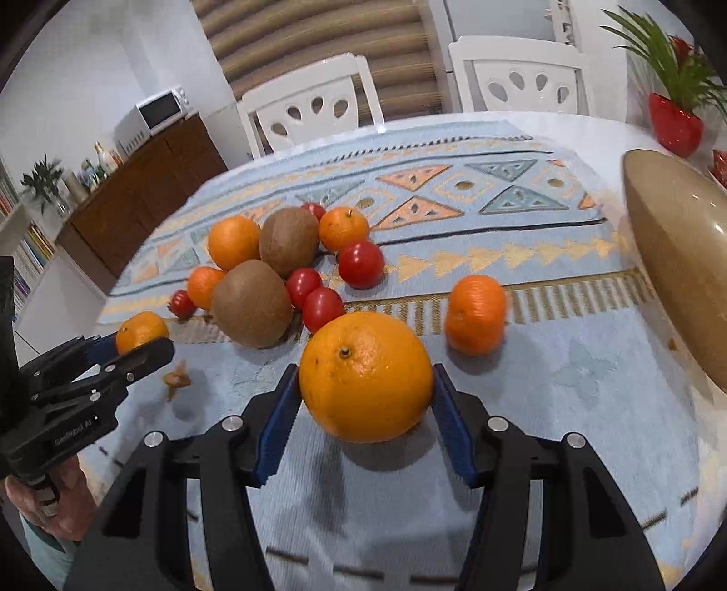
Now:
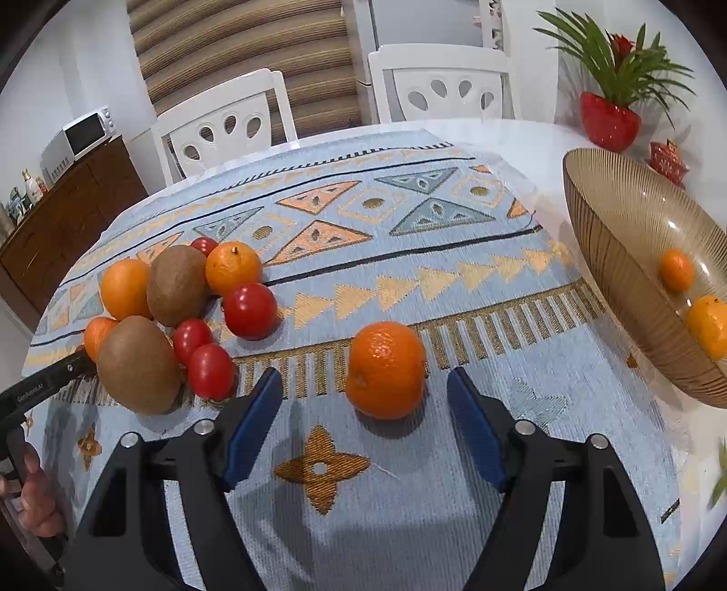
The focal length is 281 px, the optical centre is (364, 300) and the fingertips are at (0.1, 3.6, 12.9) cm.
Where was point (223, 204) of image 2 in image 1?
[324, 176]
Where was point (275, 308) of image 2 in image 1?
[383, 263]
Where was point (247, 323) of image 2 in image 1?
[358, 274]
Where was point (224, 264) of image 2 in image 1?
[339, 224]
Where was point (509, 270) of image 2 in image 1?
[577, 253]
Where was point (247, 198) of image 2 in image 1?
[348, 172]
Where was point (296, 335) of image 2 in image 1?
[399, 287]
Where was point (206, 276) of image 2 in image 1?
[319, 234]
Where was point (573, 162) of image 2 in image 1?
[631, 162]
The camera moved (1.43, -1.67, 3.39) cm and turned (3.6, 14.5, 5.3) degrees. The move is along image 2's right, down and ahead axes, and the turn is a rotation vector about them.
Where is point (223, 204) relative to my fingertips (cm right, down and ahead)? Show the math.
Match in image 1: (324, 176)
Lens distortion: too large to triangulate
Depth ≈ 28.0 cm
Right of the camera ≈ -16.2 cm
Down from the camera ≈ -10.9 cm
From the fingertips = (right, down, depth) - fingertips = (-16.2, -10.9, 28.0) - (0.1, 3.6, 12.9) = (-16.3, -14.5, 15.1) cm
Would closing now pinch that exact spot? no
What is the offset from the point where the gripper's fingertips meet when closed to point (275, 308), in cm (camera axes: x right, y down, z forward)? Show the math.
Match in image 1: (383, 263)
Lens distortion: too large to triangulate
Depth ≈ 16.0 cm
Right of the camera = (x - centre x) * depth / focal length = (275 - 364) * 16.0 / 281 = -5.1 cm
Down from the camera = (y - centre y) * depth / focal length = (308 - 300) * 16.0 / 281 = 0.5 cm
From the fingertips = (right, down, depth) - fingertips = (-5.1, 0.5, 16.0) - (0.1, 3.6, 12.9) = (-5.2, -3.1, 3.1) cm
Would closing now pinch that exact spot? no
